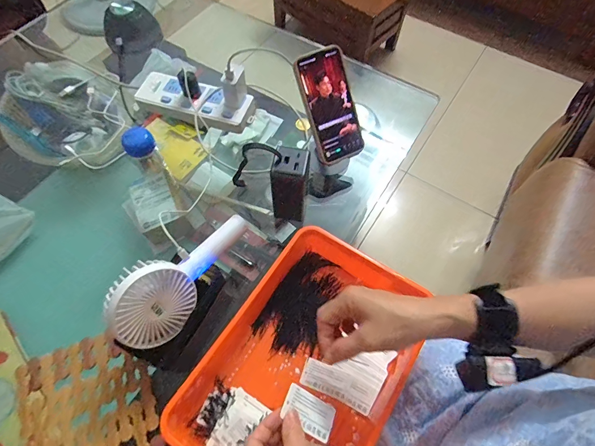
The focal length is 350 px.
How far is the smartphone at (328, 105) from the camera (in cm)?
52.9
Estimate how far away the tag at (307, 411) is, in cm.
36.1
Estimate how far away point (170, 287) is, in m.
0.41
